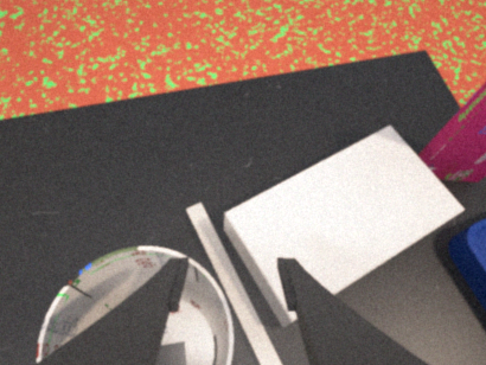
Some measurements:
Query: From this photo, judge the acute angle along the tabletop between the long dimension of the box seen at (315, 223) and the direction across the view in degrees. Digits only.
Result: 31
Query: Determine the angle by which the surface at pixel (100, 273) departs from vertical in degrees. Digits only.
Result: 1
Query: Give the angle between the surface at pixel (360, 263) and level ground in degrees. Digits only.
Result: 0
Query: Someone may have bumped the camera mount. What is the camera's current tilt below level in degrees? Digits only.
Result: 64
